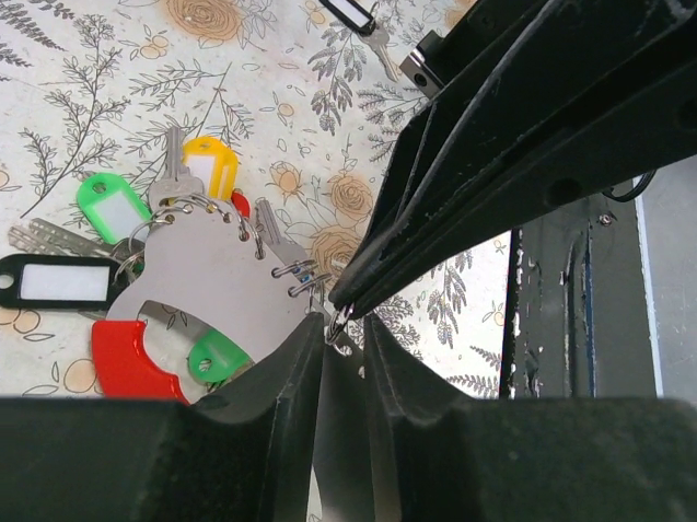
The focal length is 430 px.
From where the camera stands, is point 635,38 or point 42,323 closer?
point 635,38

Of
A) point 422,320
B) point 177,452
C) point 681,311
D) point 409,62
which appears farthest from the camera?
point 681,311

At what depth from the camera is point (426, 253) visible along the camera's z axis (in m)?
0.131

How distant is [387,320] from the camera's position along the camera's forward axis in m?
0.225

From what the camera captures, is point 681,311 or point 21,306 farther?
point 681,311

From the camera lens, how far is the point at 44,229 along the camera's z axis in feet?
0.577

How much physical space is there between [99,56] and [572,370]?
0.321 m

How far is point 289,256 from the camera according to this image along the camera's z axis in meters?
0.213

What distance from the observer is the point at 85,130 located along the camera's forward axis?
19.8cm

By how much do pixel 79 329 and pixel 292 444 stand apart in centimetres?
14.0

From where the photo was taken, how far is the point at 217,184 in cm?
19.7

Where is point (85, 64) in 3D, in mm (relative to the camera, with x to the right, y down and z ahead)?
(-130, -97, 211)

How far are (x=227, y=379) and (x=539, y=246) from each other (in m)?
0.224

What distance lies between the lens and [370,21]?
30.6 centimetres

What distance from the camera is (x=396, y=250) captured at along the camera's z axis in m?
0.133

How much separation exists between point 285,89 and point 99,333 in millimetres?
170

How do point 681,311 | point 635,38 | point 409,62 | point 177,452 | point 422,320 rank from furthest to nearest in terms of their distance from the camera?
point 681,311
point 422,320
point 409,62
point 635,38
point 177,452

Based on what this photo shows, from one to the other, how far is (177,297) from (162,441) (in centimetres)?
14.3

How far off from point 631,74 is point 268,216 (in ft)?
0.536

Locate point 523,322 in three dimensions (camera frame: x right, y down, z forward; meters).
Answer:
(0.109, 0.038, 0.262)

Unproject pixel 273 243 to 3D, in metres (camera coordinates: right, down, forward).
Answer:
(-0.037, -0.009, 0.212)

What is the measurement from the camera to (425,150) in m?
0.146

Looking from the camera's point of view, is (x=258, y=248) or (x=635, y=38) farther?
(x=258, y=248)
